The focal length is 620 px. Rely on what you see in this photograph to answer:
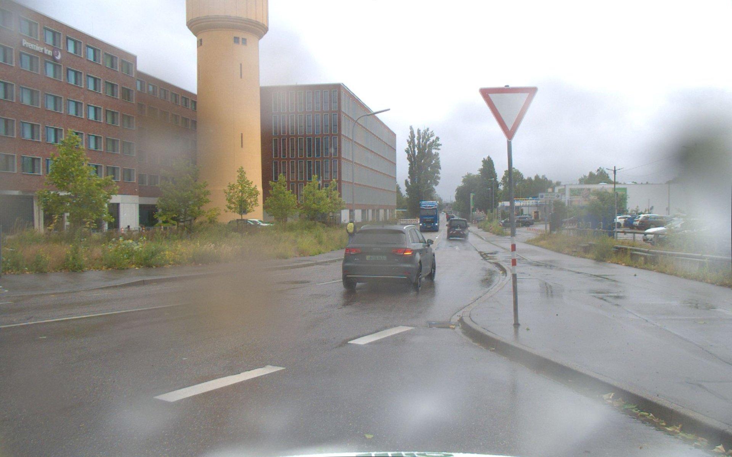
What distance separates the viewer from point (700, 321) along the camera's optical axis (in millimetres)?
8132

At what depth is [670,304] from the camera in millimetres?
9914

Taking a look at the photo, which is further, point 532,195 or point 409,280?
point 532,195

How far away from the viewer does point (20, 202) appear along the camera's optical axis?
45.7 m

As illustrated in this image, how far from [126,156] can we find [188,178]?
40.1m

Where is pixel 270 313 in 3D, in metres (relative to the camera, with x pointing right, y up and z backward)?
(-1.64, -1.38, -10.00)

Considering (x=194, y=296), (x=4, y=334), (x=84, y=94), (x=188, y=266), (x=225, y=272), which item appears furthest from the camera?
(x=84, y=94)

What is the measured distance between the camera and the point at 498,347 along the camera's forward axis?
26.6ft

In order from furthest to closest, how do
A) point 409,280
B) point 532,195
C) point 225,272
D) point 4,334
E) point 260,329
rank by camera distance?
point 532,195 > point 225,272 > point 4,334 > point 409,280 > point 260,329

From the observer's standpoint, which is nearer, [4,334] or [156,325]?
[156,325]

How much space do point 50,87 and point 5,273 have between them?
51134 mm

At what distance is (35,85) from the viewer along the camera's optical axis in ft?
189

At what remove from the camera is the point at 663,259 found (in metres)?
17.1

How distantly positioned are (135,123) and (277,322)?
71.9m

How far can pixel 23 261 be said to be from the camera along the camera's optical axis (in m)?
16.5

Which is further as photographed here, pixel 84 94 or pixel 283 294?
pixel 84 94

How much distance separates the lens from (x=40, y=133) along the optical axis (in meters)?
58.2

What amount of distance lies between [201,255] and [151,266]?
2171mm

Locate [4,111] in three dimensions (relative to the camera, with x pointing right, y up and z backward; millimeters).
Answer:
(-32130, 9500, -53839)

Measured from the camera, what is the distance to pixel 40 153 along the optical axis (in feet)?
191

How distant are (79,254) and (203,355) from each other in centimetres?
1211

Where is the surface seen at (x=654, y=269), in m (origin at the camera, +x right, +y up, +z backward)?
(7.83, -1.17, -17.04)

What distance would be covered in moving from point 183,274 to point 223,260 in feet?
15.3
